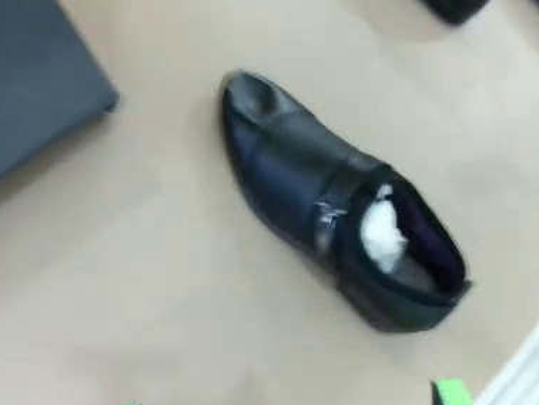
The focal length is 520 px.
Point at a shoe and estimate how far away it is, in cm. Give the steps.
Location: (337, 224)
Endpoints: (290, 244), (374, 156)
Size in the image = sqrt((374 - 290)^2 + (244 - 156)^2) = 122 px
True size ≈ 9.7 cm
Depth = focal length * true size / size in the image = 520 * 9.7 / 122 = 41.3 cm
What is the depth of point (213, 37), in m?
0.47
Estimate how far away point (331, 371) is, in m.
0.43
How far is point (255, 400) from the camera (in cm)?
40.6
